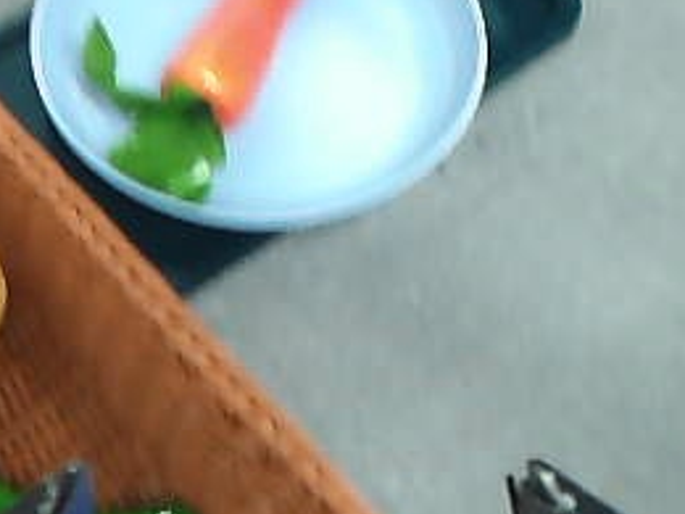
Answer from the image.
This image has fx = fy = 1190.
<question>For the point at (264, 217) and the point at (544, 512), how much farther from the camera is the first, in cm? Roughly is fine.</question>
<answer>38 cm</answer>
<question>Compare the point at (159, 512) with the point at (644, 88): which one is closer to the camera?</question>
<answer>the point at (159, 512)</answer>
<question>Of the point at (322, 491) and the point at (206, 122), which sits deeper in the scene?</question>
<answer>the point at (206, 122)</answer>
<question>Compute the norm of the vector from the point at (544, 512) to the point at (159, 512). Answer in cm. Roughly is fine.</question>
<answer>33 cm</answer>
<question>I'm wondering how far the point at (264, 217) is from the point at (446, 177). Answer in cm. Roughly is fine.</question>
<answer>9 cm</answer>
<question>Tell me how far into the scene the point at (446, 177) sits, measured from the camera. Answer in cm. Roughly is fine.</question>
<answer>54 cm</answer>
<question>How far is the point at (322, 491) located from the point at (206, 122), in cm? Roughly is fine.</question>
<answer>19 cm</answer>
